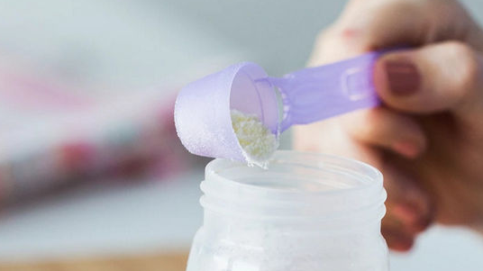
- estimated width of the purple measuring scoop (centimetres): 2.4
